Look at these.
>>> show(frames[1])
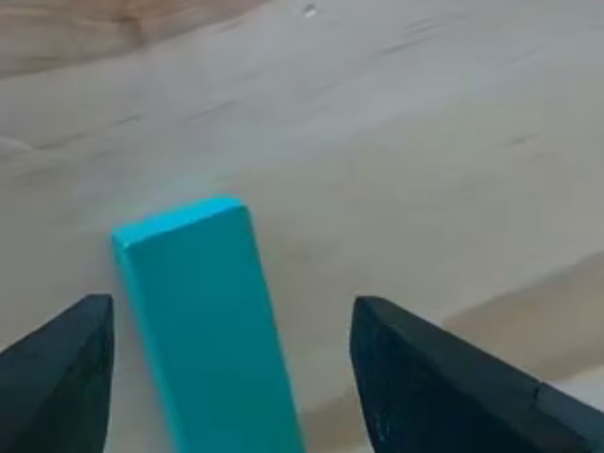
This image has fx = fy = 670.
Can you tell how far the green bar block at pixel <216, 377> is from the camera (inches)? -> ~5.0 inches
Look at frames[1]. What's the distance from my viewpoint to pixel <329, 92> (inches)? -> ~5.7 inches
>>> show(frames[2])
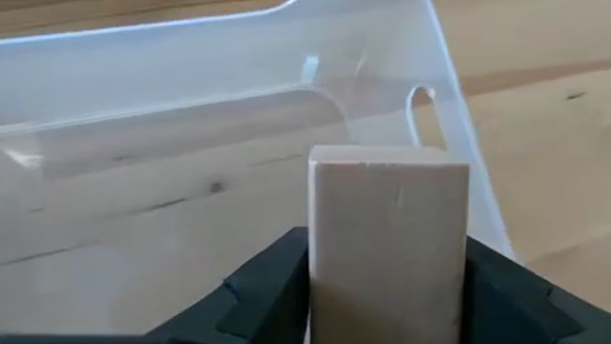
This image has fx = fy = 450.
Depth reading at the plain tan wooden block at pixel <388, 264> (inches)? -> ~3.2 inches
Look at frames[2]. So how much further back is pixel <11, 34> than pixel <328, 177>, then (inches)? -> ~4.7 inches
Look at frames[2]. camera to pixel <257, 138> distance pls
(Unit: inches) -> ~8.2 inches
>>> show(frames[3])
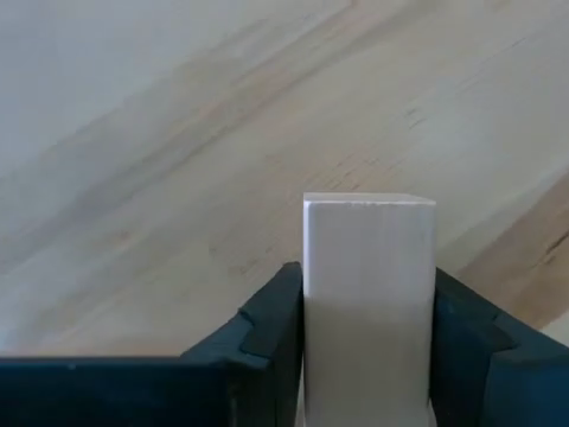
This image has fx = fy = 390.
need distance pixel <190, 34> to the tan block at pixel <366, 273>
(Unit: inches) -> ~3.3 inches
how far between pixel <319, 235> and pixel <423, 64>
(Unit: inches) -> ~2.8 inches
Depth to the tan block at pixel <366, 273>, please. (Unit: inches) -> ~3.1 inches
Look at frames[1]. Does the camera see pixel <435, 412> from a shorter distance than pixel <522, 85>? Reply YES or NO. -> YES
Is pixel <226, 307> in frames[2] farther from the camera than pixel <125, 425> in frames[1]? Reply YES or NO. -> NO
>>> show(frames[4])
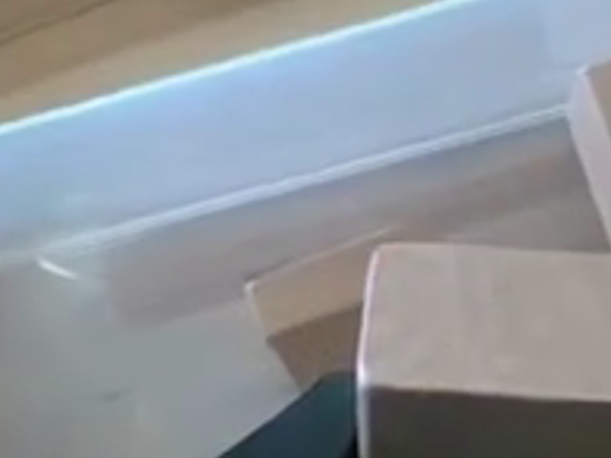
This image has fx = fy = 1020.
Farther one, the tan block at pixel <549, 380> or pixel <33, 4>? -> Pixel <33, 4>
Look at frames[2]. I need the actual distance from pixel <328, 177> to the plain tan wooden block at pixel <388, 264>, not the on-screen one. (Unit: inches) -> ~0.8 inches
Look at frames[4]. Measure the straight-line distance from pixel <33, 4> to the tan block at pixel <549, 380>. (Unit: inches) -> ~7.0 inches
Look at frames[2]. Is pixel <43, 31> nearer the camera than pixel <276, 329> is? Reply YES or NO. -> NO
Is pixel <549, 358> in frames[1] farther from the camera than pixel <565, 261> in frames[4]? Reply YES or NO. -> YES
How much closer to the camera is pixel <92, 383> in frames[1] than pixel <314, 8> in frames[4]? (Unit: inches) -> 5.0 inches
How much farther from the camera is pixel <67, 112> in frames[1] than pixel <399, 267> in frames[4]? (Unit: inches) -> 1.5 inches
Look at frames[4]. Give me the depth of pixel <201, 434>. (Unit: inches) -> ~8.1 inches
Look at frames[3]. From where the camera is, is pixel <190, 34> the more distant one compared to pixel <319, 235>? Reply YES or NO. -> YES
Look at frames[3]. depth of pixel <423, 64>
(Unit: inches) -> ~4.5 inches
